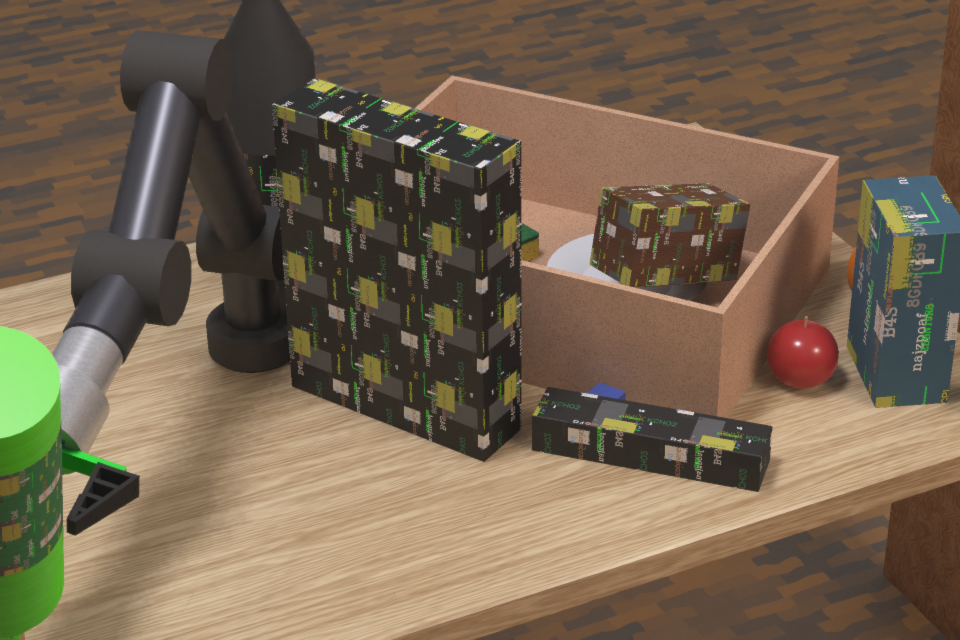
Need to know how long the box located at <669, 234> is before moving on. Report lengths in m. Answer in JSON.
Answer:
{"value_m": 0.14}
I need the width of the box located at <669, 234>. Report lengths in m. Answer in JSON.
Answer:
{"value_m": 0.09}
